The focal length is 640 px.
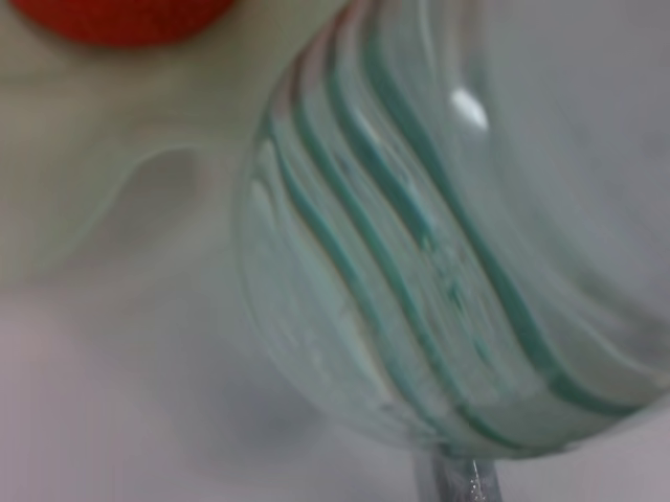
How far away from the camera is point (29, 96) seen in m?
0.19

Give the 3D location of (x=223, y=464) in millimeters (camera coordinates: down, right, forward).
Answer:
(61, -30, 185)

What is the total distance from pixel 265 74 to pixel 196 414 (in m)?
0.10

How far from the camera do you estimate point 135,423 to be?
0.18 meters

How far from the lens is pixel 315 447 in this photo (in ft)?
0.62

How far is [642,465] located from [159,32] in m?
0.19

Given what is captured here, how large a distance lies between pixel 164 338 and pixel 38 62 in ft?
0.30

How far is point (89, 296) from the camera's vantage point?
18.7 cm

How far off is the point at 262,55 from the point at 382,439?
0.12m

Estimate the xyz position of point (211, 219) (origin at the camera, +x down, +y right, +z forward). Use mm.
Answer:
(-11, -35, 193)

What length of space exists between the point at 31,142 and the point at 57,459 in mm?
92

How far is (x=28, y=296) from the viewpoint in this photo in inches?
7.32

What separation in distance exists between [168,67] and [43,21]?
35 millimetres

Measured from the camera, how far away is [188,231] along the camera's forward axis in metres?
0.19

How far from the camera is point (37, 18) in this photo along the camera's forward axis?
0.590 ft

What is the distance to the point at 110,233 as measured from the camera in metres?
0.19

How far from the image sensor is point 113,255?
0.621 feet

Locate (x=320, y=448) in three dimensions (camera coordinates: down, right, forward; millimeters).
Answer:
(57, -2, 188)
